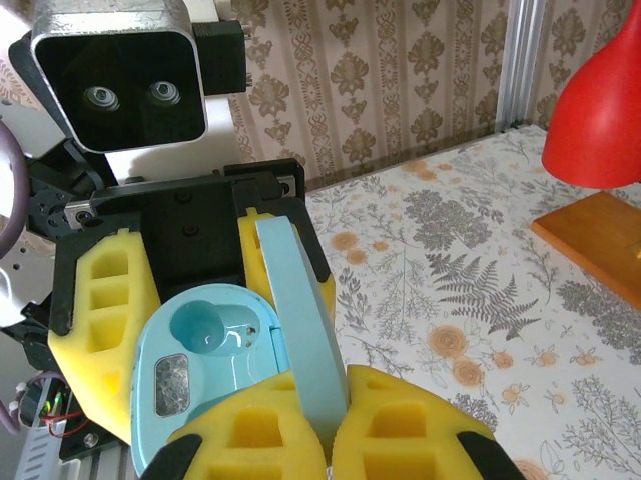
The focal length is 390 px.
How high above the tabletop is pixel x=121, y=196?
It's 320 mm up.

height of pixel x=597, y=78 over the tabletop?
Its height is 250 mm.

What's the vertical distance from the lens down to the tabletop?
It's 387 mm up.

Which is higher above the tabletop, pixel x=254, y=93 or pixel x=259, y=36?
Pixel x=259, y=36 is higher.

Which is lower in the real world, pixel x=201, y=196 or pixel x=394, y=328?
Pixel x=394, y=328 is lower.

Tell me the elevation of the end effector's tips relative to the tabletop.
I'd estimate 300 mm.

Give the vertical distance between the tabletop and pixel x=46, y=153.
Its height is 304 mm.

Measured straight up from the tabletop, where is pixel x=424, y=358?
It's 0 mm up.

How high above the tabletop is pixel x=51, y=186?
It's 293 mm up.

